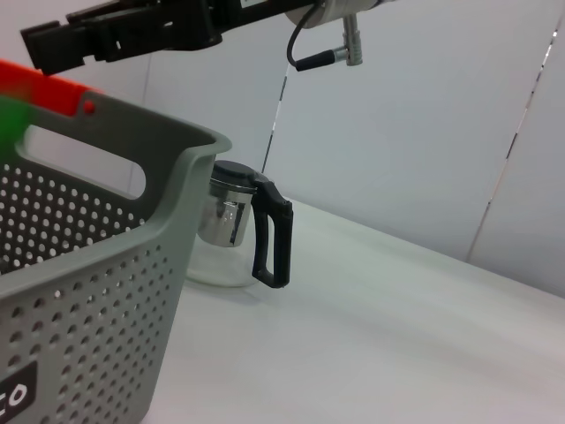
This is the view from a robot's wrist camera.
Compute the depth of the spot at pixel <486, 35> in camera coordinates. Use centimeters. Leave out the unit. 81.9
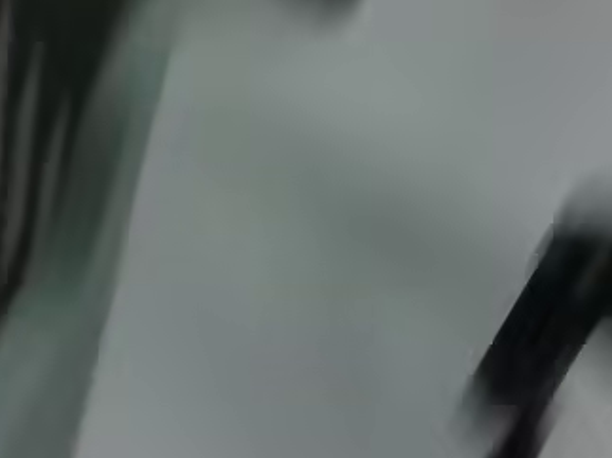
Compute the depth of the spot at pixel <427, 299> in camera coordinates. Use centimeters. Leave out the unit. 44.6
